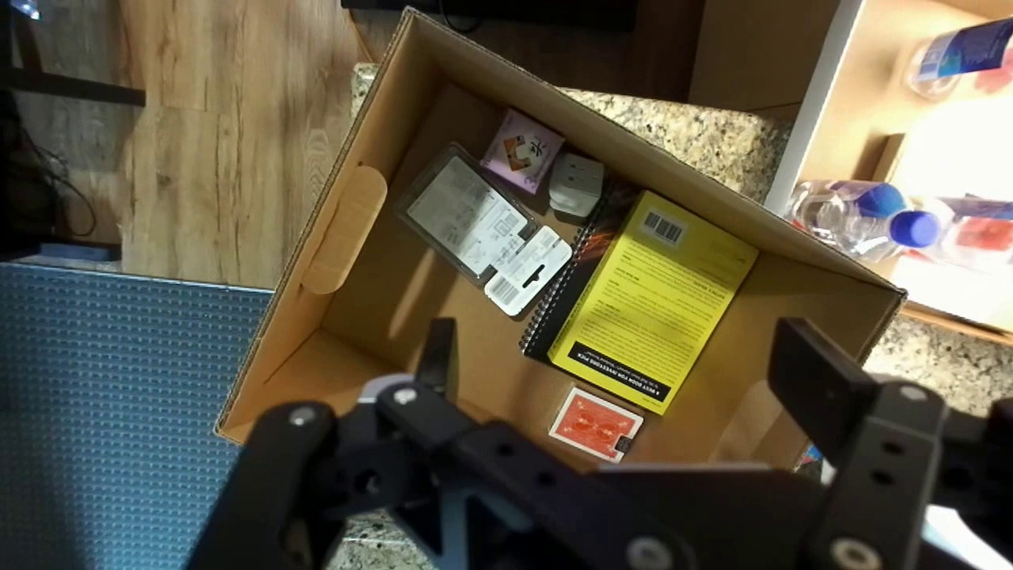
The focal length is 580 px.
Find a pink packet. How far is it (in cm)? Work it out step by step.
Position in the image: (522, 150)
Opposite edges: (494, 137), (549, 166)
Size in pixels = √((549 − 494)² + (166 − 137)²) = 62 px
Actual size ≈ 6.0 cm
Depth = focal length × actual size ÷ size in pixels = 580 × 6.0 ÷ 62 = 56.1 cm
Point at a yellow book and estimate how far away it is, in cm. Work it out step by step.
Position in the image: (653, 301)
Opposite edges: (595, 271), (708, 338)
Size in pixels = √((708 − 595)² + (338 − 271)²) = 131 px
Actual size ≈ 14.5 cm
Depth = focal length × actual size ÷ size in pixels = 580 × 14.5 ÷ 131 = 64.2 cm
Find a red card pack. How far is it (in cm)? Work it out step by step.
Position in the image: (596, 423)
Opposite edges: (559, 410), (631, 442)
Size in pixels = √((631 − 559)² + (442 − 410)²) = 79 px
Actual size ≈ 9.3 cm
Depth = focal length × actual size ÷ size in pixels = 580 × 9.3 ÷ 79 = 68.3 cm
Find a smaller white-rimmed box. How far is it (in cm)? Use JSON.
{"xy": [815, 107], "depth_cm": 60.1}
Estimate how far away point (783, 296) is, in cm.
54.0
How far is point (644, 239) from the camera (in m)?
0.606
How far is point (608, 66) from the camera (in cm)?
141.7
